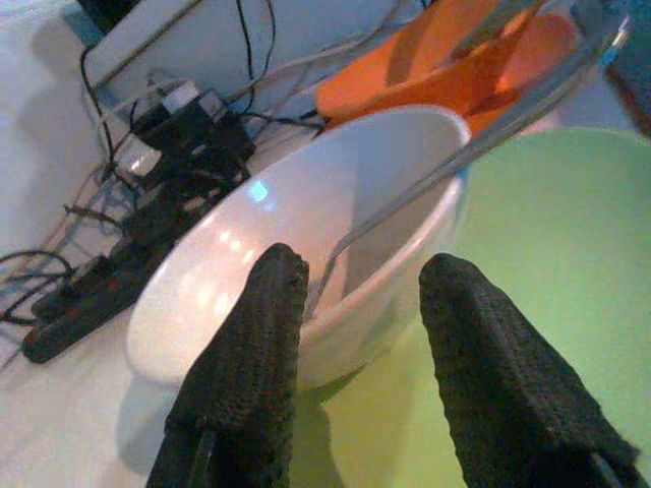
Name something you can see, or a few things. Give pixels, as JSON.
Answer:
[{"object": "metal spoon", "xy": [479, 141]}]

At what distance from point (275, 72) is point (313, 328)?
1.678 feet

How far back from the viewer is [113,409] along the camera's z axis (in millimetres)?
272

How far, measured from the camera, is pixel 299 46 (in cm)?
51.7

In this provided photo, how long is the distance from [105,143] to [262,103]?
255 millimetres

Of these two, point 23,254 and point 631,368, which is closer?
point 631,368

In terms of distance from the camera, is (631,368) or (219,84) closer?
(631,368)

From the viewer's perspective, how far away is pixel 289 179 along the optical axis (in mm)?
233

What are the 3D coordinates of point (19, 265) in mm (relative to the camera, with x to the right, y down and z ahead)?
(-395, 28, 519)

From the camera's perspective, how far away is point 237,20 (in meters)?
0.515

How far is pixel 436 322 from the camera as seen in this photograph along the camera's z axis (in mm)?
88

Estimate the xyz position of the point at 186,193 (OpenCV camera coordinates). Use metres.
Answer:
(-0.173, -0.062, 0.500)

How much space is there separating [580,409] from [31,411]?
0.429 metres

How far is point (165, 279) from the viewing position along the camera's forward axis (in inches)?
7.94

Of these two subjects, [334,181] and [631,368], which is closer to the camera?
[631,368]

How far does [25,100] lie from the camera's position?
578mm

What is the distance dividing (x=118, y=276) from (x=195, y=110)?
242 mm

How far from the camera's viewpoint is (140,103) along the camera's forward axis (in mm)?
601
